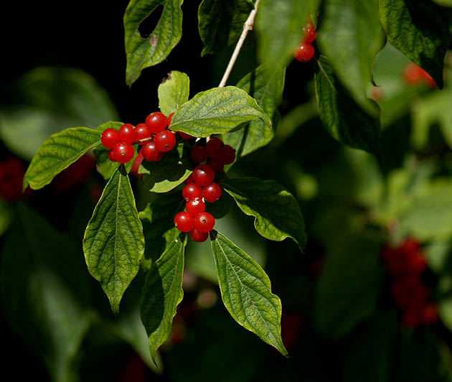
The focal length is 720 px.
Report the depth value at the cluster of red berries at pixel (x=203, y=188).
Estimated at 24.3 centimetres.
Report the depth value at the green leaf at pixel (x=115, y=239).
Estimated at 23.7 centimetres.
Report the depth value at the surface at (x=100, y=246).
Estimated at 23.6 centimetres.
